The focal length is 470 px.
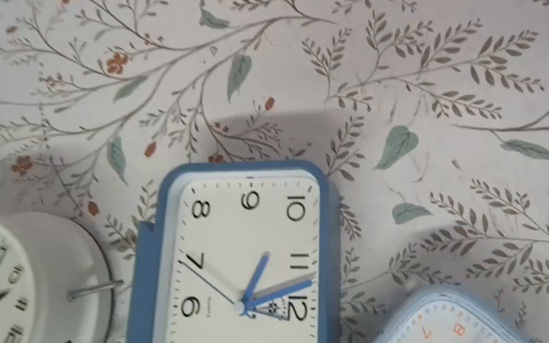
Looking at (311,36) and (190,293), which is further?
(311,36)

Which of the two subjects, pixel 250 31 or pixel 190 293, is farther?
pixel 250 31

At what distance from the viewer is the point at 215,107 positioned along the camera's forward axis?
32.7 cm

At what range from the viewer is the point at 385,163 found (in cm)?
28.8

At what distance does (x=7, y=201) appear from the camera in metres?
0.353

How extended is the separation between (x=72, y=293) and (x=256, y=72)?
16.5cm

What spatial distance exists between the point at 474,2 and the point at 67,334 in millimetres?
311

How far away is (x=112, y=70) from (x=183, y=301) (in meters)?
0.170

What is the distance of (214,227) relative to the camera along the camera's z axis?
278mm

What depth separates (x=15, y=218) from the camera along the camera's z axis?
298 mm

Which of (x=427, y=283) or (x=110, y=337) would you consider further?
(x=110, y=337)

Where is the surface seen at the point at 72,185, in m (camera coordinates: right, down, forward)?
(-0.132, 0.007, 0.342)

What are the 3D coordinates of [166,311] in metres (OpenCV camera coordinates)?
(-0.056, 0.071, 0.275)

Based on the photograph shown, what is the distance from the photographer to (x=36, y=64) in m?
0.374

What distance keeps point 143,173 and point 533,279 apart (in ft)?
0.825

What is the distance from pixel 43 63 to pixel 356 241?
0.261m

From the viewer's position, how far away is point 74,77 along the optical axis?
36.3cm

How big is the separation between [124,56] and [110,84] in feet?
0.071

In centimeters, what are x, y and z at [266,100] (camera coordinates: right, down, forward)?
(-0.3, -4.5, 31.9)

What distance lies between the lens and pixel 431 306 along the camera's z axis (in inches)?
9.47

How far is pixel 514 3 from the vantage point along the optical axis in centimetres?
28.7
